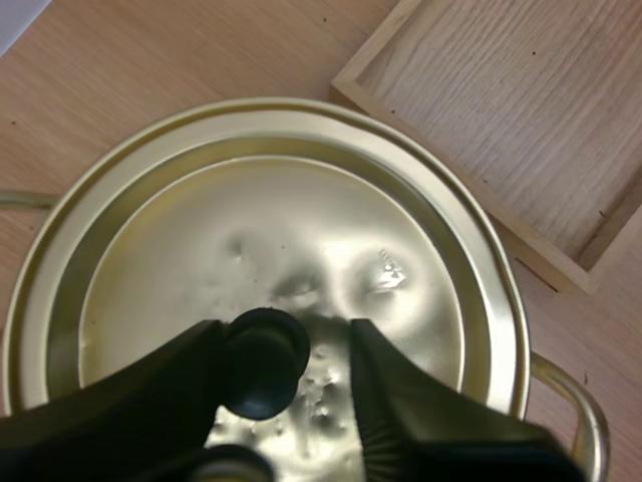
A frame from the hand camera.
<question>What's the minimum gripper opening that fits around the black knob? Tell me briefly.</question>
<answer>Close to 2.4 centimeters.</answer>
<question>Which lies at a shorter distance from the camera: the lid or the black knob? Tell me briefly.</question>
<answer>The black knob is nearer the lens.</answer>
